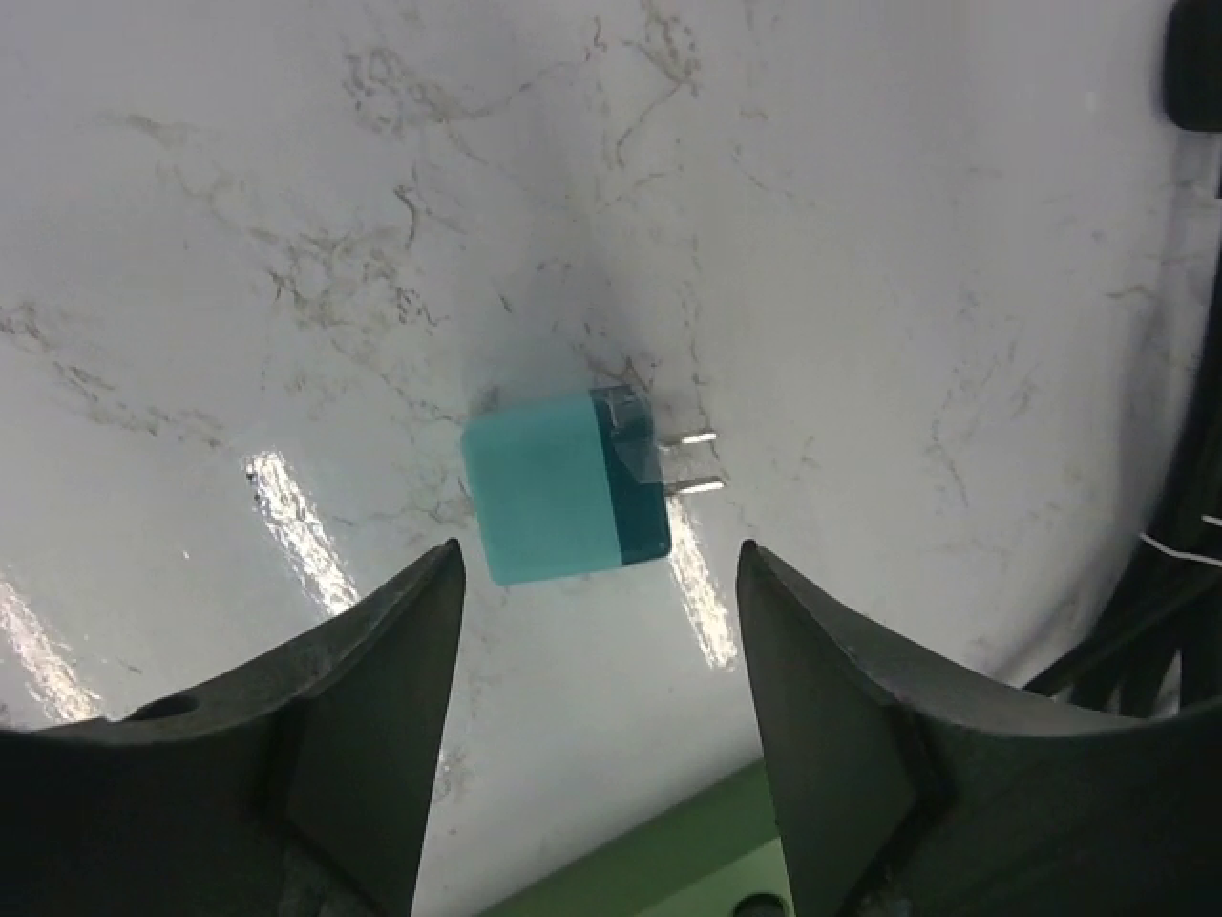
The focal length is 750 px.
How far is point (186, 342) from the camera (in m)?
0.180
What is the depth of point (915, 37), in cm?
18.2
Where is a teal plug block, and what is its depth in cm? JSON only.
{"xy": [562, 472], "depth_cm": 17.2}
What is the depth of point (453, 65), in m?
0.172
